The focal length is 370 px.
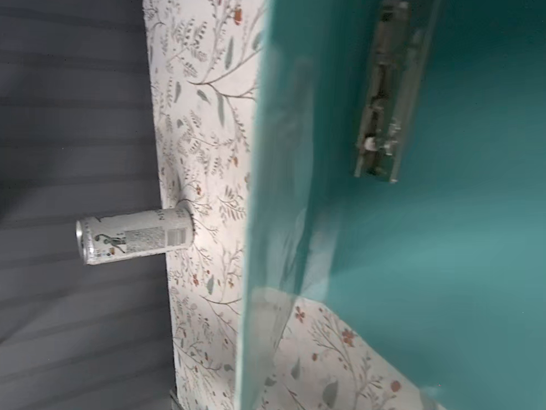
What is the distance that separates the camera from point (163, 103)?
0.57 meters

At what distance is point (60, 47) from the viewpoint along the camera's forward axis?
1.872 feet

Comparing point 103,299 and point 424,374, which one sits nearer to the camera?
point 424,374

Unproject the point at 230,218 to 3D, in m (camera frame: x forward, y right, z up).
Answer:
(0.429, -0.052, -0.016)

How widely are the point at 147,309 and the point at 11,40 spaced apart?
1.473ft

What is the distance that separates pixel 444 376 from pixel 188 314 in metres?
0.42

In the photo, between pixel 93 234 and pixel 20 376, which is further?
pixel 20 376

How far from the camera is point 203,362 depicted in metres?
0.54

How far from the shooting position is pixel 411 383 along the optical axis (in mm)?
242

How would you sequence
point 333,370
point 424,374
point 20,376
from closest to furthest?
point 424,374
point 333,370
point 20,376

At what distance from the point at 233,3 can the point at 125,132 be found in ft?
1.09

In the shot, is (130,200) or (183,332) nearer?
(183,332)

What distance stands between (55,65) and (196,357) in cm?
47.6

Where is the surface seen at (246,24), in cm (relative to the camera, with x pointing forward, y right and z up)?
(36.6, -2.7, 15.8)

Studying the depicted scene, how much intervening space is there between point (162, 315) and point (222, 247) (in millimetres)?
302

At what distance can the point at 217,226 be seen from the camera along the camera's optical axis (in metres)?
0.46

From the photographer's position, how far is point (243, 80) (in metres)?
0.38

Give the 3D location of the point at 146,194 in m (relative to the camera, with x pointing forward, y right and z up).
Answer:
(0.651, -0.228, 0.016)

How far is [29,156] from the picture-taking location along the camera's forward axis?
0.55m

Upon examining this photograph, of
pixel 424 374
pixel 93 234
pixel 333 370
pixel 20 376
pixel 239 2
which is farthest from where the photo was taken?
pixel 20 376

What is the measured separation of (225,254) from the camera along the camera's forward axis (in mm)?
446

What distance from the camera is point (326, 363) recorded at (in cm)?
30.8

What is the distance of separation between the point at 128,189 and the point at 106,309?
199 millimetres
